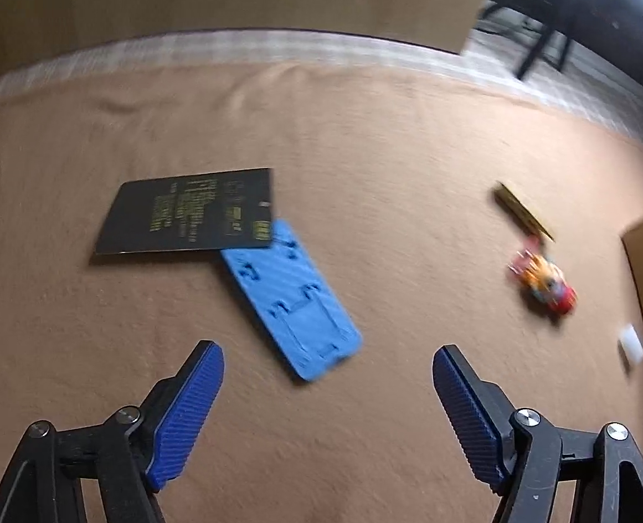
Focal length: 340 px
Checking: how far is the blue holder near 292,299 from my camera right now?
approximately 0.165 m
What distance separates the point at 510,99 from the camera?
approximately 0.269 m
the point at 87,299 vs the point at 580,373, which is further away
the point at 580,373
